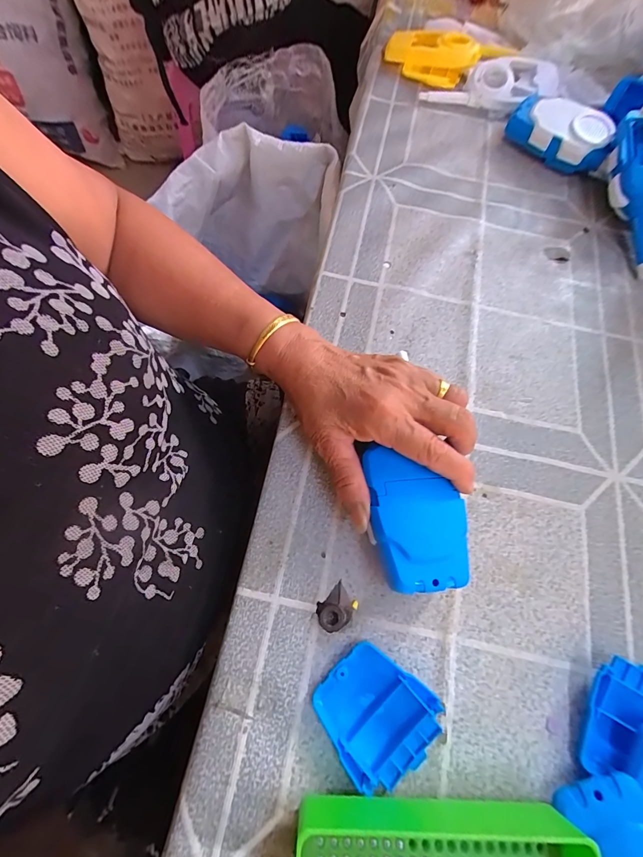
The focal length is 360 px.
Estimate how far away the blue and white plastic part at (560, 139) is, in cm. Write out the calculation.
Edge pixels: (510, 116), (609, 152)
True span ≈ 10.6 cm
Apparent span = √((609 - 510)² + (152 - 116)²) = 105 px
Depth = focal length × true span / apparent span = 360 × 10.6 / 105 = 36.3 cm
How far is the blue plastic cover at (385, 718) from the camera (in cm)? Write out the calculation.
Edge pixels: (328, 672), (421, 764)
True span ≈ 7.6 cm
Apparent span = √((421 - 328)² + (764 - 672)²) = 131 px
Depth = focal length × true span / apparent span = 360 × 7.6 / 131 = 20.9 cm
